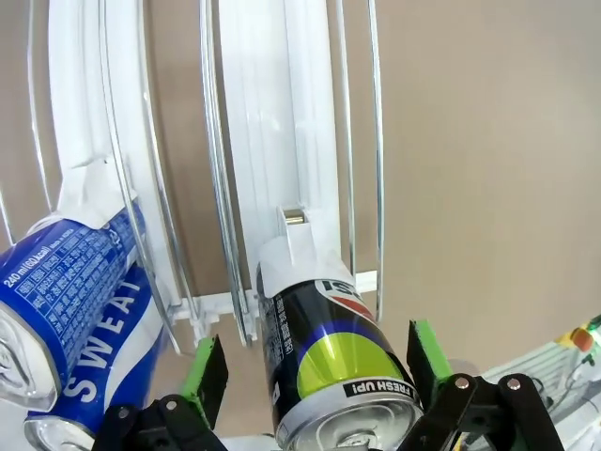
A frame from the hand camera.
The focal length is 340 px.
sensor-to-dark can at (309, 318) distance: 138 mm
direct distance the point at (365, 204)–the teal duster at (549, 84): not in frame
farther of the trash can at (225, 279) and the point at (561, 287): not in this picture
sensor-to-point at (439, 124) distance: 221 mm
